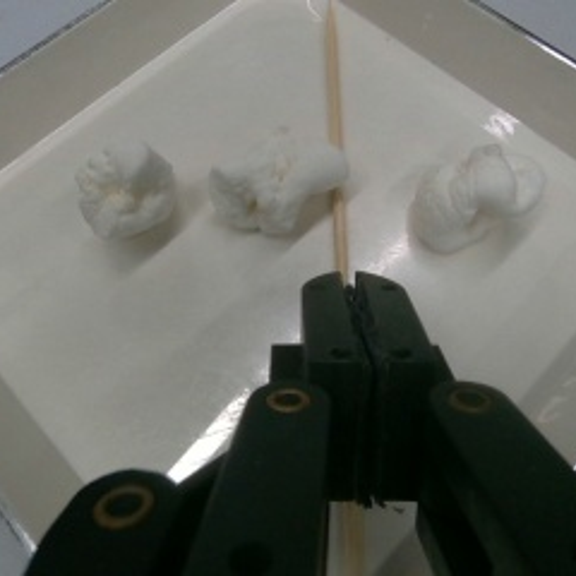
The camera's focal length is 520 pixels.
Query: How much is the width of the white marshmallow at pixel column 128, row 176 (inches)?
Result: Around 0.8 in, I'd say.
